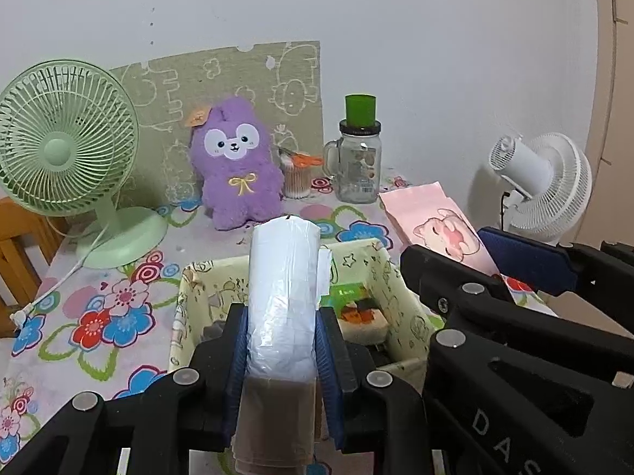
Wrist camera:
Q1. Suppose the lens faces south horizontally: is the green desk fan seen at 64,123 more to the east or west of the image centre?
A1. east

Q2. If a detector's box for the white fan seen at 546,170 landed squarely on the purple plush toy, is the box displaced to the left or right of where it belongs?
A2. left

Q3. Which way, right or left in the camera's view, would the white fan seen at 546,170 move if kicked on the side turned toward the plastic-wrapped roll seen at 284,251?
A3. right

Q4. If a loop walks image rows from top to bottom, which of the green desk fan seen at 64,123 or the plastic-wrapped roll does it hit first?
A4. the green desk fan

Q5. Someone named the side of the green desk fan seen at 64,123 that the purple plush toy is on and got it wrong. Which side did they name, right or left?
A5. left

